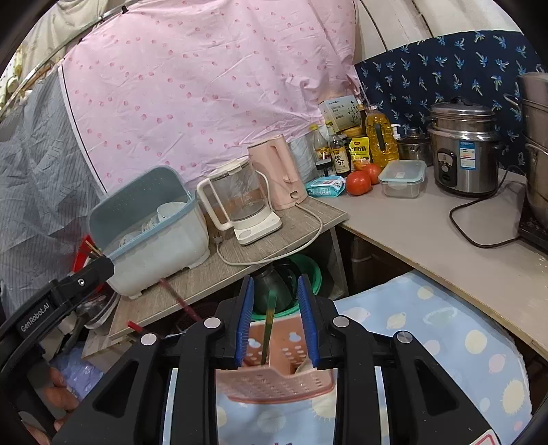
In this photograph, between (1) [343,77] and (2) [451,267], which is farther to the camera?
(1) [343,77]

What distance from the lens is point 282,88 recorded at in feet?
2.461

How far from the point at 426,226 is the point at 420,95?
2.054ft

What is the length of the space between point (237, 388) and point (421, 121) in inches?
43.07

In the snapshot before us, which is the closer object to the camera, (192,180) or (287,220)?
(287,220)

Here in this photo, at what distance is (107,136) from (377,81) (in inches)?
46.58

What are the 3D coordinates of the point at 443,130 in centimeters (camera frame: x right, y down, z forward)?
(45.2, -26.8, 39.0)

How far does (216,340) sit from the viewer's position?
7.0cm

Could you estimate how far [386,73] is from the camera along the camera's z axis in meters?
0.663

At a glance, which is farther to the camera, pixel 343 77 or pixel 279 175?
pixel 343 77

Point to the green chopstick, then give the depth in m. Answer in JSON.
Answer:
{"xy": [268, 329], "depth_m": 0.237}

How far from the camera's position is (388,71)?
0.640m

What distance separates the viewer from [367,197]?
638mm

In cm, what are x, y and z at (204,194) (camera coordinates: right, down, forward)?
(-20.8, -10.4, 59.4)

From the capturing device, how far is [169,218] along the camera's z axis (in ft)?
1.623

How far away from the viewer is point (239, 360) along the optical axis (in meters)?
0.064

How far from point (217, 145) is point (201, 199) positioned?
10.44 inches

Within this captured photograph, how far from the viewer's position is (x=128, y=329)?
44.3 cm
